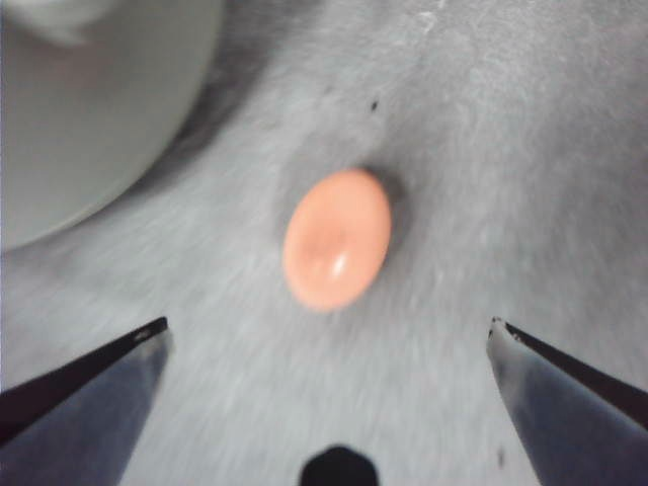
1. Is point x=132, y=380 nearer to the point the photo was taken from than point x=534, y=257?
Yes
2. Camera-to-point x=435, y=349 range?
8.1 inches
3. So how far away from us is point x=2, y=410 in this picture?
3.1 inches
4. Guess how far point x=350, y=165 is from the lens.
8.6 inches
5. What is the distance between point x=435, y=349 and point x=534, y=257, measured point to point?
2.3 inches
